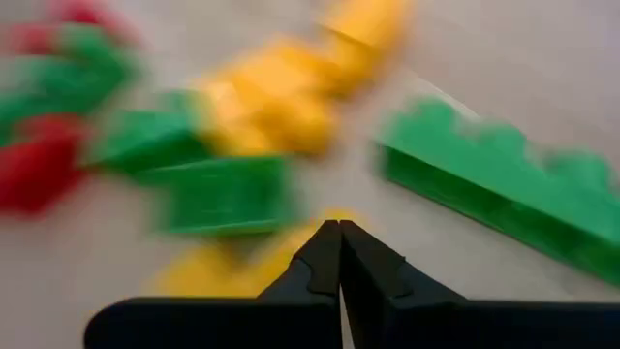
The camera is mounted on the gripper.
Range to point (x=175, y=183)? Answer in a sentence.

Point (x=175, y=183) appears at a camera distance of 15 centimetres.

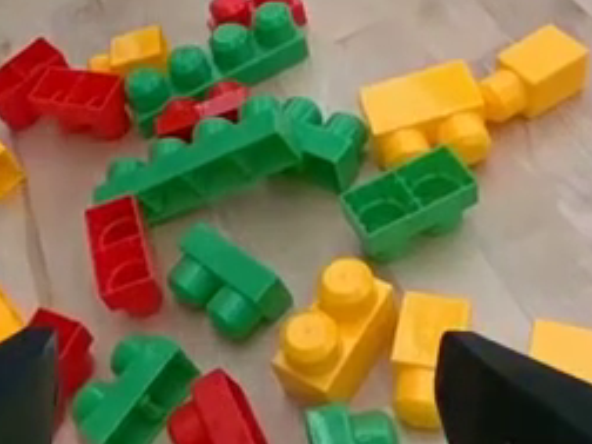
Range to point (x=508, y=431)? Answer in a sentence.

Point (x=508, y=431) appears at a camera distance of 9 centimetres.

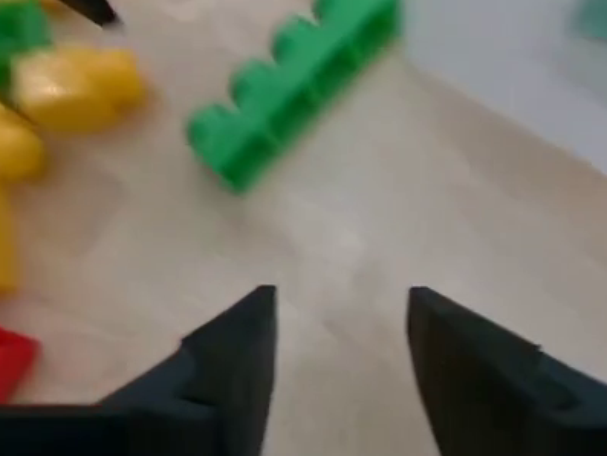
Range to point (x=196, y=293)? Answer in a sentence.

Point (x=196, y=293) appears at a camera distance of 25 centimetres.

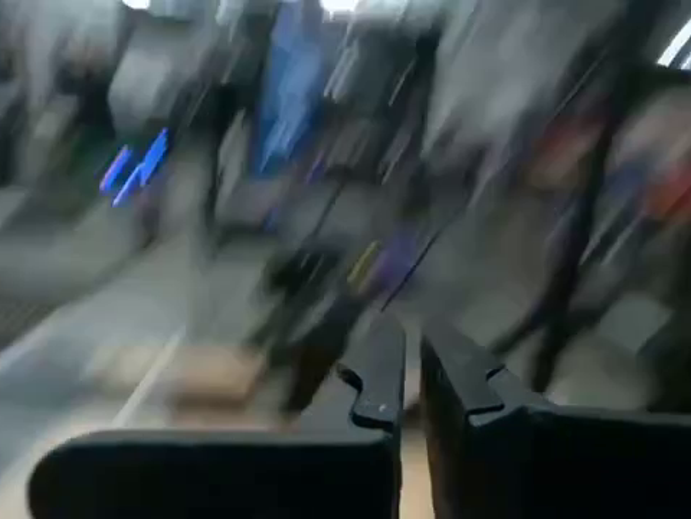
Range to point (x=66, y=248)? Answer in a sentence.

Point (x=66, y=248) appears at a camera distance of 285 centimetres.

